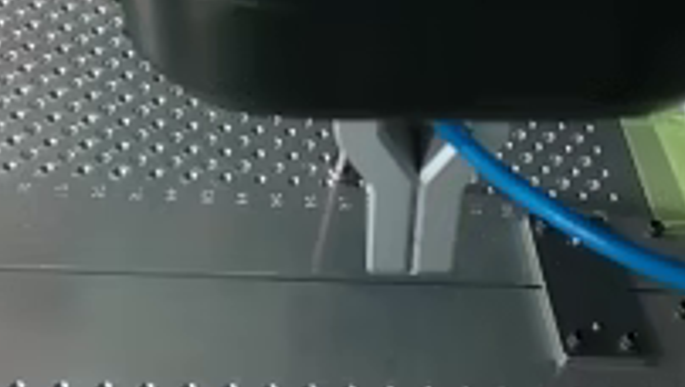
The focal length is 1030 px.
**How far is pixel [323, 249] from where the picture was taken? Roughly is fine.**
23 in

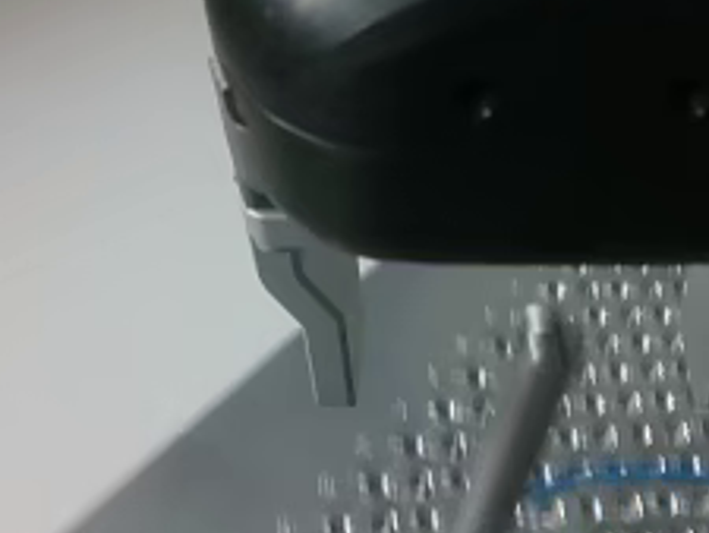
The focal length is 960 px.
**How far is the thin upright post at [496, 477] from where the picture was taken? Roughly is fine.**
7 in

